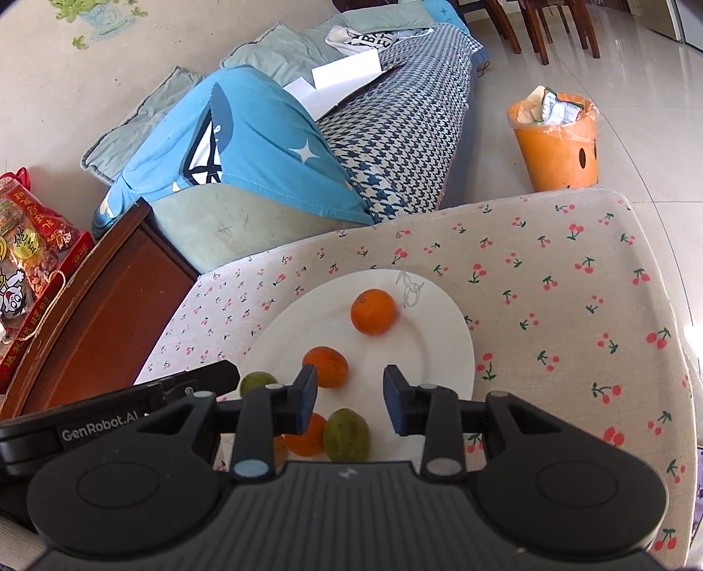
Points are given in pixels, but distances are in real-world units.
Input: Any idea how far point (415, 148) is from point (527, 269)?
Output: 41.1 cm
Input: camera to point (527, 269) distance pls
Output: 20.8 cm
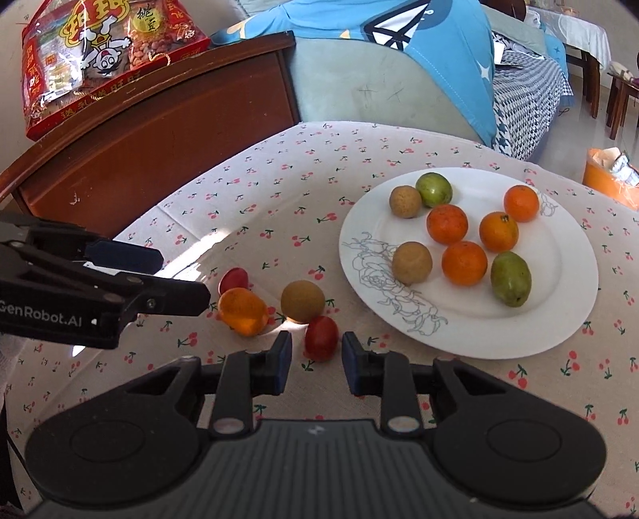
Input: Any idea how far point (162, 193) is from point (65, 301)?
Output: 34.7 cm
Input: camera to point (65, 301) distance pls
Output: 7.0 cm
